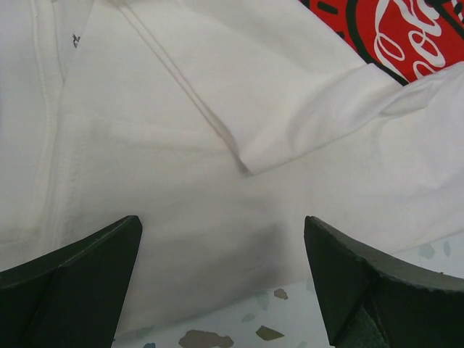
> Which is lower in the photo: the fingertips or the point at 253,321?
The point at 253,321.
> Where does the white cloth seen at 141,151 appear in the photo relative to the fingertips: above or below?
Above.
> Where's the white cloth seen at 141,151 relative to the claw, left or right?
Left.
